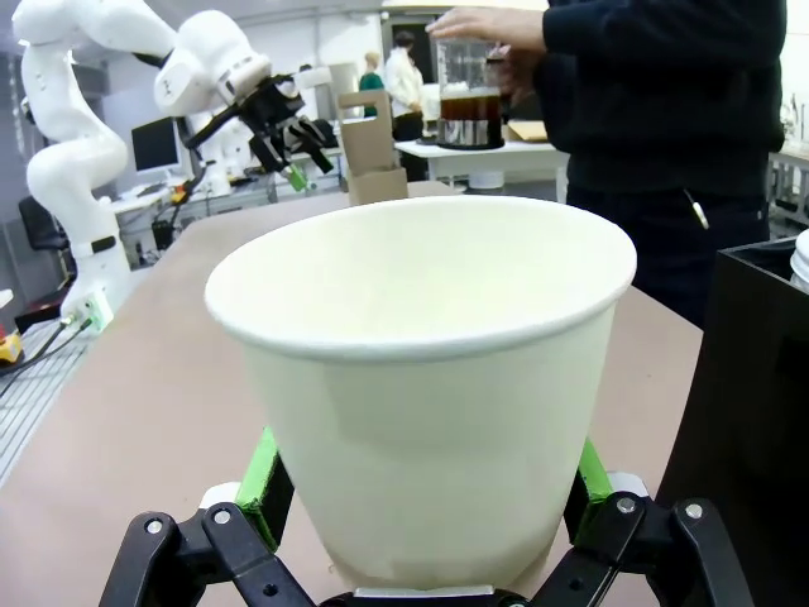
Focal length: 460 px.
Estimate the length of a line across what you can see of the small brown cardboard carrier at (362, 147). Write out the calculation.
Actual span ≈ 8.7 cm
Endpoints: (343, 151), (392, 143)
Apparent span = √((392 − 343)² + (151 − 143)²) = 50 px
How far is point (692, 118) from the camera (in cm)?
38.9
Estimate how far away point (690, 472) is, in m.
0.165
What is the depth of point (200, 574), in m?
0.087
